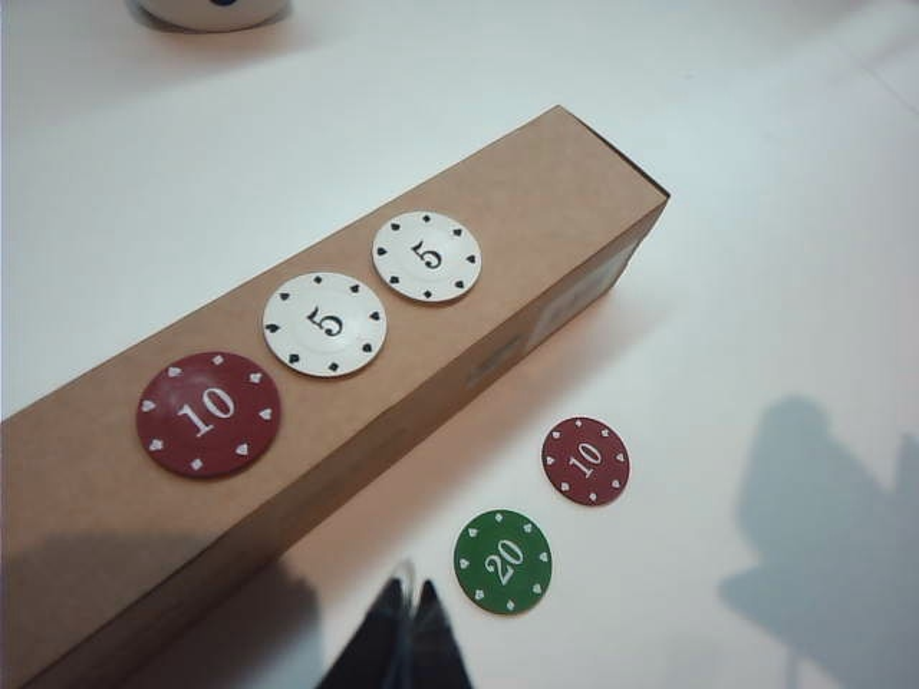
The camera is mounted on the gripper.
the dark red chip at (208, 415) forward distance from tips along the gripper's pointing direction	8.9 centimeters
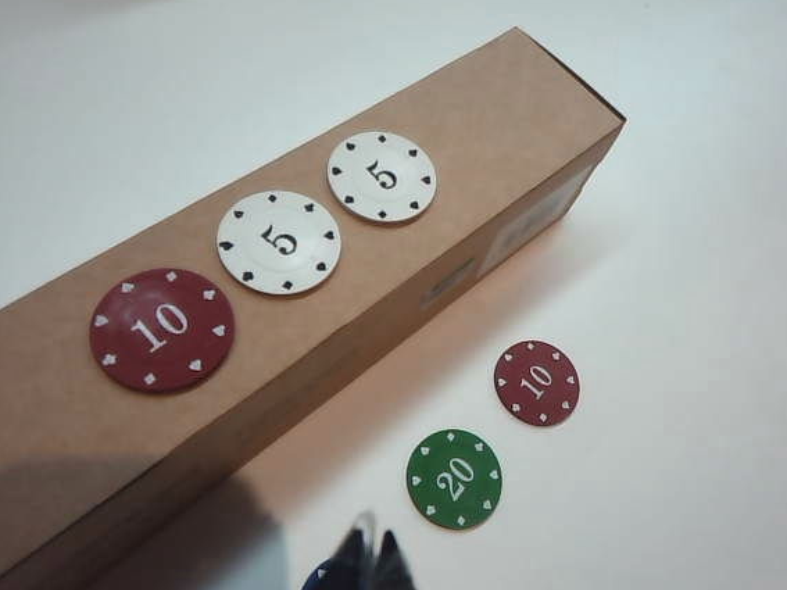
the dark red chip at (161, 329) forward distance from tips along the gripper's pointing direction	9.1 centimeters
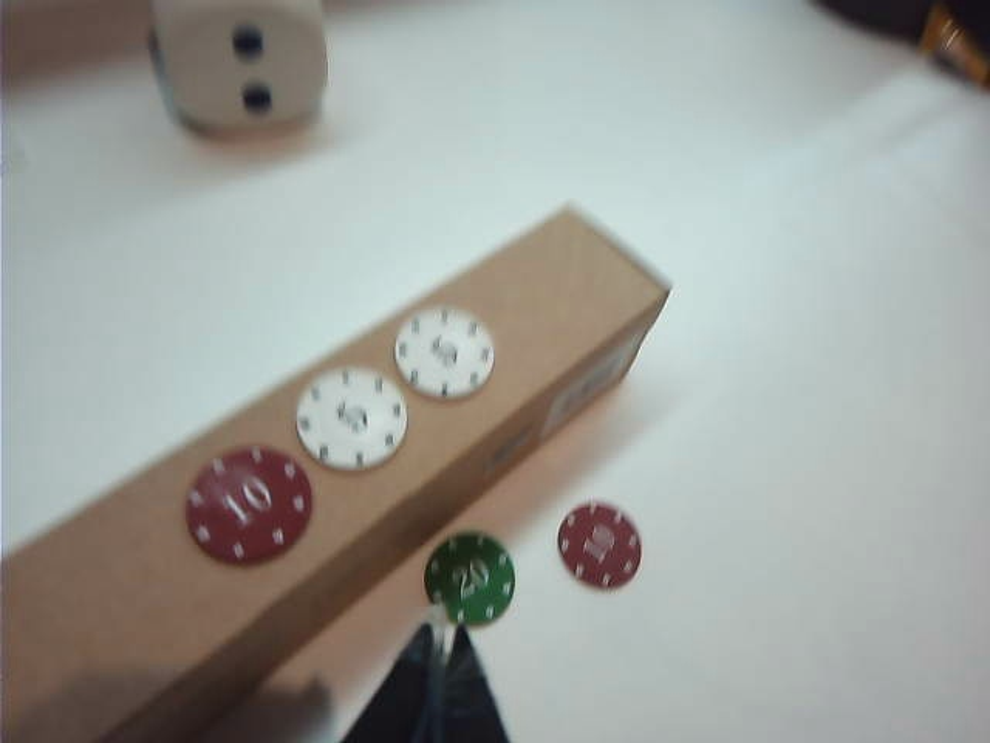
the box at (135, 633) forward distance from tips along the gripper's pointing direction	7.8 centimeters
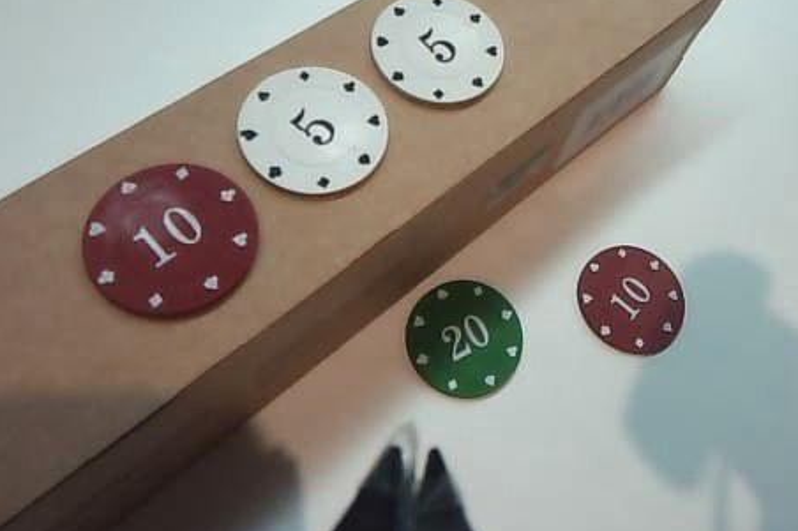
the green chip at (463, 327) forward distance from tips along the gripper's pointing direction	13.9 centimeters
